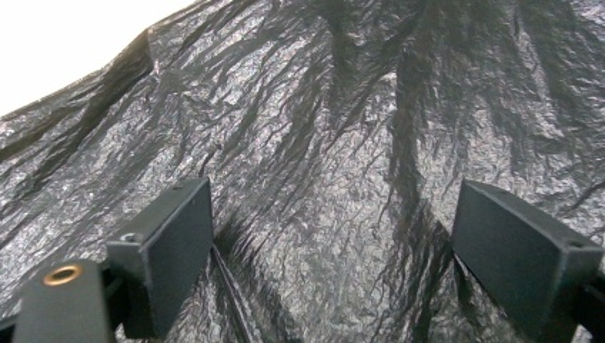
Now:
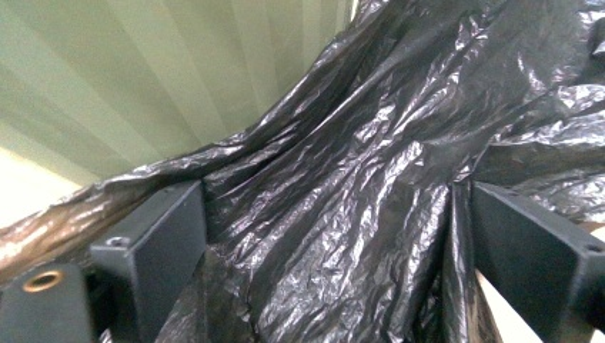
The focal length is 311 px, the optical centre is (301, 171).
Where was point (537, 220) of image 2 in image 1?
on the gripper
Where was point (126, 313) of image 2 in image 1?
on the gripper
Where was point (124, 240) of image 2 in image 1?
on the gripper
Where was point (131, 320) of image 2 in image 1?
on the gripper
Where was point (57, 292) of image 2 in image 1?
on the gripper
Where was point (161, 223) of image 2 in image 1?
on the gripper
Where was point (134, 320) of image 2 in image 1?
on the gripper
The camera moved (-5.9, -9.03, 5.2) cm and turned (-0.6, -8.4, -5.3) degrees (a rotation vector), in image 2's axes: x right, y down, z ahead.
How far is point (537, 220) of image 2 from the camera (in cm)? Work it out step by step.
Match in image 1: it moves with the camera, so can't triangulate
Depth by eye ≈ 6.7 cm
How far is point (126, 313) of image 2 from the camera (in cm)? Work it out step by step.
Match in image 1: it moves with the camera, so can't triangulate
Depth by eye ≈ 6.0 cm
